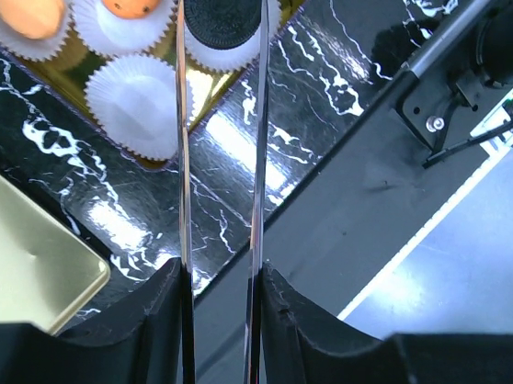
- If the round orange cookie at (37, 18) were pushed to the right in the image, would it end up nearer the photo's centre?
- yes
- Turning the camera which way, left or right, would fail to move the round orange cookie toward the centre of the frame?
- right
